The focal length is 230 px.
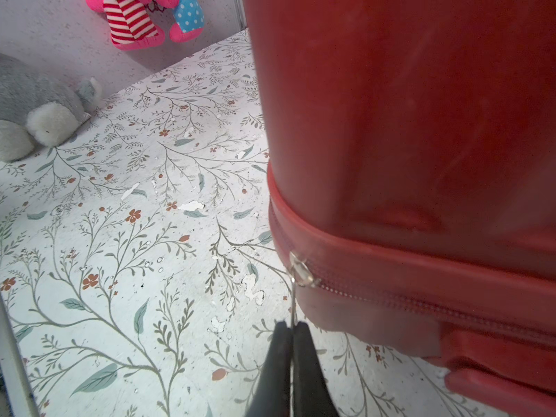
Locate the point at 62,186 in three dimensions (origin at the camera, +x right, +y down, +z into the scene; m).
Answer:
(-0.310, -0.030, 0.355)

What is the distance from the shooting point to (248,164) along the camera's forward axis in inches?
12.84

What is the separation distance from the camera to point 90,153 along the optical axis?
1.303ft

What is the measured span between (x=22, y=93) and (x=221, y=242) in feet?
1.299

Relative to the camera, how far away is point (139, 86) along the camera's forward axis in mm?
534

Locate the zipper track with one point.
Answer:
(430,306)

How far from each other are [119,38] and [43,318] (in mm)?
532

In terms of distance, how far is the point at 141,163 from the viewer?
362 mm

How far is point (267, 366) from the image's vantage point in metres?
0.073

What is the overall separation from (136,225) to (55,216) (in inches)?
4.78

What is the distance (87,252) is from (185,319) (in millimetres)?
152

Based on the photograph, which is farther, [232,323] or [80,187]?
[80,187]

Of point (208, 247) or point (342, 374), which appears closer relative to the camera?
point (342, 374)

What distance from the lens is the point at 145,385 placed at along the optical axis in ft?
0.620

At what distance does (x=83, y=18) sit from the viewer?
0.512 meters

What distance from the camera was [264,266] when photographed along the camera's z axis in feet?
0.763

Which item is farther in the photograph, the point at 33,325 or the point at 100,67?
the point at 100,67

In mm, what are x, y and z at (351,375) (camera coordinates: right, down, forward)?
(55, 115, 171)
